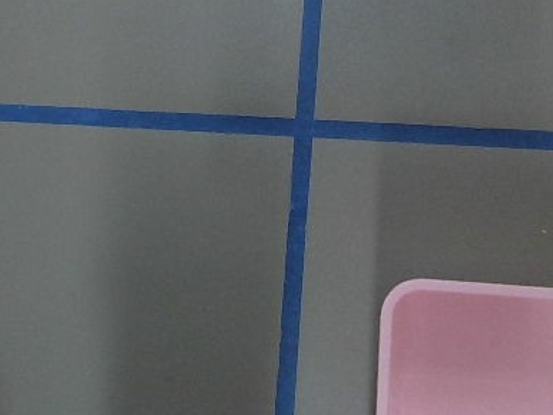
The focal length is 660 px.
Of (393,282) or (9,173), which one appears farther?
(9,173)

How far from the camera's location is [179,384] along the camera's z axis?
1.188 feet

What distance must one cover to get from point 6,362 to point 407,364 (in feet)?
0.717

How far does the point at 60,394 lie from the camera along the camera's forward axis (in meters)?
0.369

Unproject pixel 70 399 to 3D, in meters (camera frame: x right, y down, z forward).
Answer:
(-0.112, 0.105, 0.368)

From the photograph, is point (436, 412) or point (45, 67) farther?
point (45, 67)

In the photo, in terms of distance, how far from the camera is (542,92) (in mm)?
346

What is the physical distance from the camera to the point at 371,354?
351 mm

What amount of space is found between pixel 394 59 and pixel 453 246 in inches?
4.11

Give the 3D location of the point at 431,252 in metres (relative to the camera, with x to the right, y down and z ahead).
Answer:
(0.081, 0.023, 0.349)

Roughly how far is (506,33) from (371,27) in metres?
0.071

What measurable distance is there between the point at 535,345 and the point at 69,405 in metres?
0.247

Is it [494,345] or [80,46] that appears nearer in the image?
[494,345]

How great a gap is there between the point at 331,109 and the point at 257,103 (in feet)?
0.134

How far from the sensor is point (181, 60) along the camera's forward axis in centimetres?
36.5

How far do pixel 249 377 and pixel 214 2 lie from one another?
20.6cm

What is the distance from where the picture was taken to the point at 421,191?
0.351 meters

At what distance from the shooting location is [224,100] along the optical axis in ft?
1.189

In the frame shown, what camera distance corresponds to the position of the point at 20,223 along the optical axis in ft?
1.223

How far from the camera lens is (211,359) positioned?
1.183ft

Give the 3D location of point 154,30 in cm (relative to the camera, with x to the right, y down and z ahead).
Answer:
(-6.9, -10.0, 36.7)
